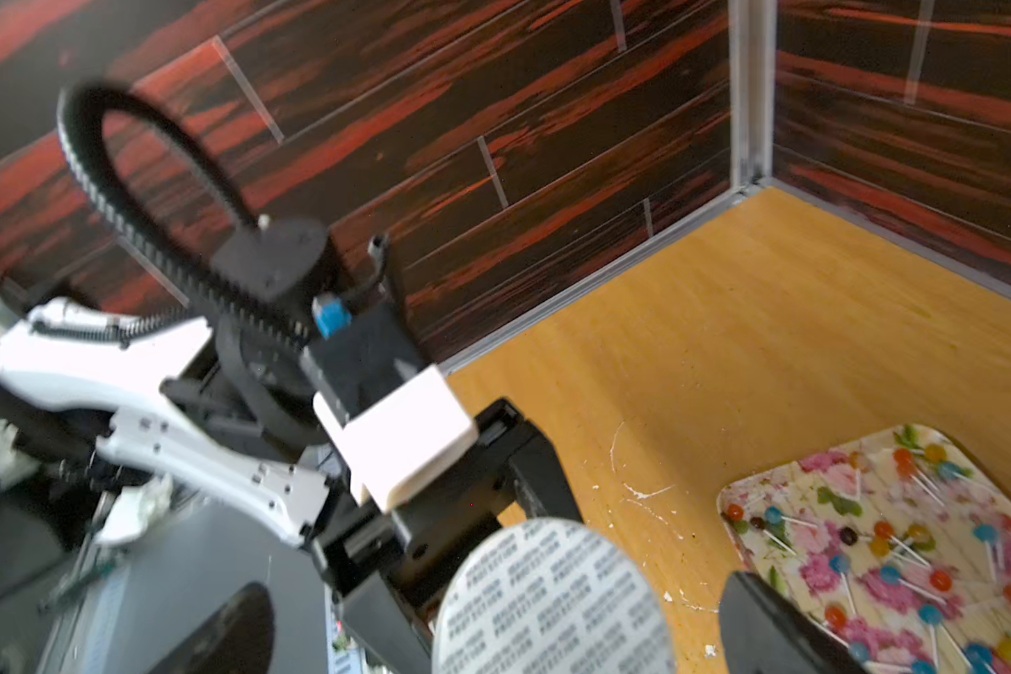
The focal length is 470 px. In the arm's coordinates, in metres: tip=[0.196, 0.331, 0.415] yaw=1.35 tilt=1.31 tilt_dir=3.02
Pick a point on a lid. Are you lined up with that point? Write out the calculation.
Lid: at (557, 646)
Going straight down, the gripper lands at: (513, 627)
Gap right in the image ≈ 0.009 m
Gap up in the image ≈ -0.003 m
Image right, in the arm's axes = (cos(yaw), sin(yaw)) = (cos(1.35), sin(1.35)) = (0.219, 0.976)
Image up, in the arm's axes = (-sin(yaw), cos(yaw)) = (-0.976, 0.219)
Move = gap right × image right + gap up × image up = 0.009 × (0.219, 0.976) + (-0.003) × (-0.976, 0.219) = (0.005, 0.008) m
New position = tip + move = (0.196, 0.331) + (0.005, 0.008) = (0.201, 0.339) m
Length of the move = √(0.005² + 0.008²) = 0.009 m
Lined up (within 0.02 m)? 0.009 < 0.02, so yes
